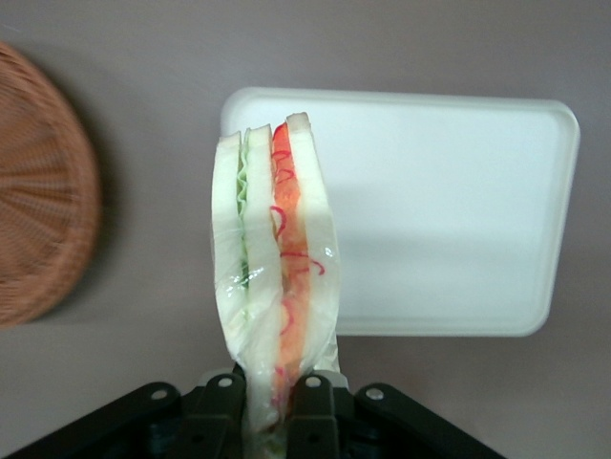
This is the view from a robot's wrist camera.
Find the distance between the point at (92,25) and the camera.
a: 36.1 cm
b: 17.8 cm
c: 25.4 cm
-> a
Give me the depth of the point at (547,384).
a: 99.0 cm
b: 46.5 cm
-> b
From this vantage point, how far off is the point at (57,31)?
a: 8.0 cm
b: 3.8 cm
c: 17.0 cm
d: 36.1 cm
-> d
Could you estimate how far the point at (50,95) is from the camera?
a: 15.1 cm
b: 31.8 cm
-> b
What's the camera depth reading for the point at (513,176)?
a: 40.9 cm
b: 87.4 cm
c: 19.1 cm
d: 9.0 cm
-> a
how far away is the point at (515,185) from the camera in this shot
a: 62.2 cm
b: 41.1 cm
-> b
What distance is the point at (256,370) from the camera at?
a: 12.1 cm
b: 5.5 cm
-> a
